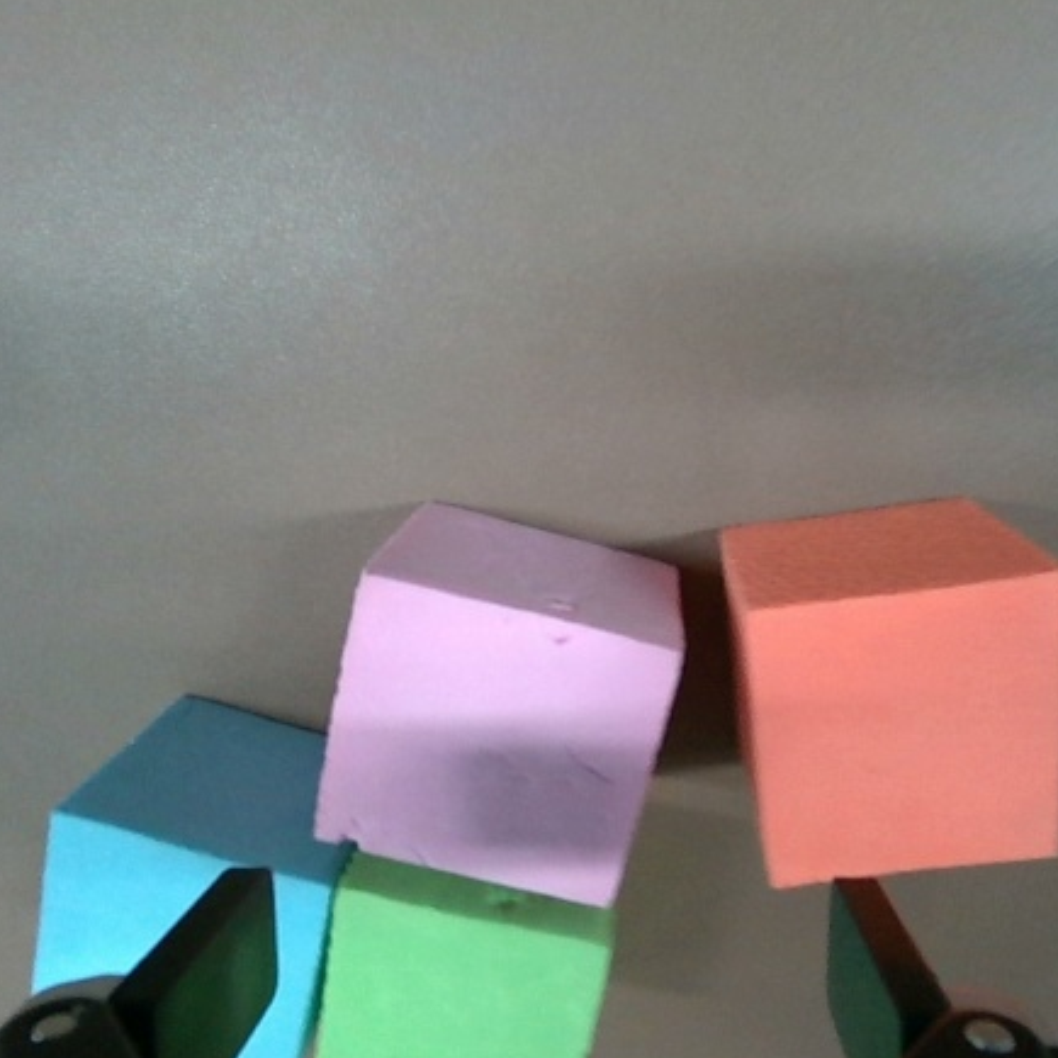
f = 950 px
1. To drag a cursor across this photo from the light-blue cube seen at (207, 791) to the orange block seen at (901, 631), which way would you move the mouse, right or left?
Right.
2. If the robot turned its wrist camera as little as possible so that the light-blue cube seen at (207, 791) ended up dead centre, would it turn left or right?
Left.
3. Split the photo with one vertical cut so the pink block seen at (511, 662) and the orange block seen at (901, 631) land in different parts: is the pink block seen at (511, 662) in the left or right part?
Left.
